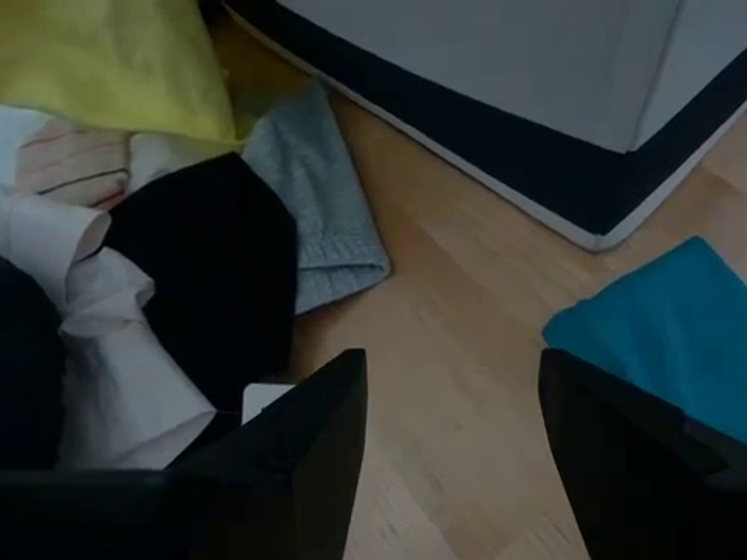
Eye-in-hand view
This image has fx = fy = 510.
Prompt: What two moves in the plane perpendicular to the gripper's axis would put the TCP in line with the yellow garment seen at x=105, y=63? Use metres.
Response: 0.160m left, 0.071m up.

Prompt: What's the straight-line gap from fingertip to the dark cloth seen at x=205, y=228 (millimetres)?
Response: 184mm.

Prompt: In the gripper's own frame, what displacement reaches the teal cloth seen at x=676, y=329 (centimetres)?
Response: 9.9cm right, 3.2cm down, 8.6cm forward.

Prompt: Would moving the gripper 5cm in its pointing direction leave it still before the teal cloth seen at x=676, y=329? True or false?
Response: True.

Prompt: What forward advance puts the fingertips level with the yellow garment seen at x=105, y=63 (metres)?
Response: 0.177m.

